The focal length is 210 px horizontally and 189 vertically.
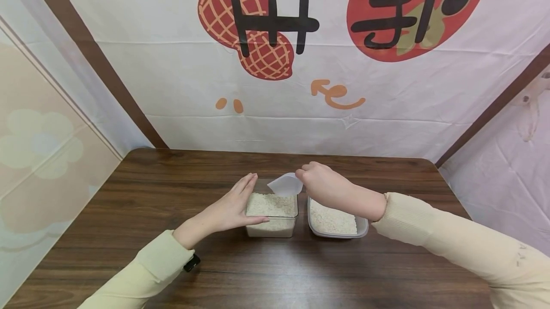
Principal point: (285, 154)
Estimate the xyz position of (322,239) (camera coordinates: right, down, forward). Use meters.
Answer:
(0.088, 0.224, 0.488)

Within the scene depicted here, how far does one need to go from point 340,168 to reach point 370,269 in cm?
30.5

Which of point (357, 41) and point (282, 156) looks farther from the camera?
point (282, 156)

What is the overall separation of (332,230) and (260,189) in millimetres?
199

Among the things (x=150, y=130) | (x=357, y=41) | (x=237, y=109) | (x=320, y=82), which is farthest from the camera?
(x=150, y=130)

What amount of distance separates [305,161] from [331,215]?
226mm

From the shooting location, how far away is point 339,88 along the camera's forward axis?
501 mm

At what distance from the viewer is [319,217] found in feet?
1.66

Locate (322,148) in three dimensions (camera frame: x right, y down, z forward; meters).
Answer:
(0.120, -0.023, 0.671)

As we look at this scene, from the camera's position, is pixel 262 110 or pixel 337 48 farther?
pixel 262 110

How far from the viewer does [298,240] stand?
48.4cm

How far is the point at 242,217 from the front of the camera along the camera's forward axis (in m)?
0.38

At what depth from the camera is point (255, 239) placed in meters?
0.48

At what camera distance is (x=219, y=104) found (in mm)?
526

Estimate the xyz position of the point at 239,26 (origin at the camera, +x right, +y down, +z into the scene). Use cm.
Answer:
(-8.5, -26.9, 38.7)

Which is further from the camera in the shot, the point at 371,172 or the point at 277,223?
the point at 371,172

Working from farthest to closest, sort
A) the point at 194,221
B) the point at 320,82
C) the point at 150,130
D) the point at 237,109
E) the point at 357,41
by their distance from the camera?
the point at 150,130 → the point at 237,109 → the point at 320,82 → the point at 357,41 → the point at 194,221

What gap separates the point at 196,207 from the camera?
0.53 m

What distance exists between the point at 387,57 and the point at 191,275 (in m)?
0.65

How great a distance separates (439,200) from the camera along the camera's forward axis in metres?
0.58

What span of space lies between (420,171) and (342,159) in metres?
0.25

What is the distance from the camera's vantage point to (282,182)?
439mm

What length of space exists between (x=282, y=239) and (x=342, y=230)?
0.464ft
